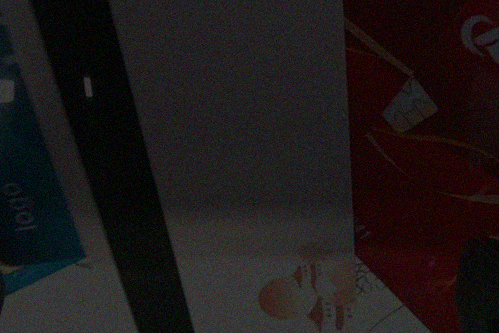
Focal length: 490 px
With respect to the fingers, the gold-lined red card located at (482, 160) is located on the right.
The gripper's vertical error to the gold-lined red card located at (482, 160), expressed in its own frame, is two centimetres up.
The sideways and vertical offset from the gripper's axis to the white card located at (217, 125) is zero centimetres to the left and three centimetres up.
